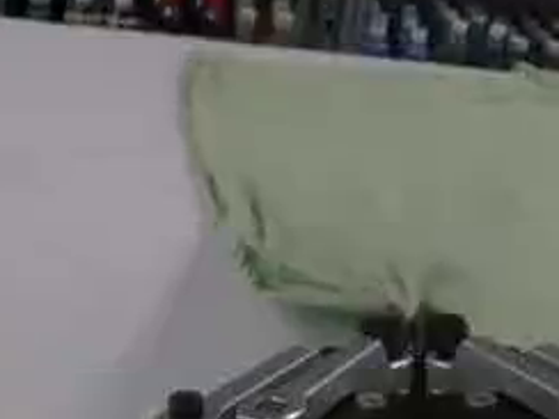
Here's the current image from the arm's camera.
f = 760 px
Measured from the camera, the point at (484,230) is 474 mm away.
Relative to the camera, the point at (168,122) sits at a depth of 537 mm.
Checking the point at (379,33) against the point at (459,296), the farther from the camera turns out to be the point at (379,33).
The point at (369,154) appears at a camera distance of 537 mm.
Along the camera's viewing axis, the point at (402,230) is 460 mm out.
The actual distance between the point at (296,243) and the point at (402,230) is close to 72 mm.
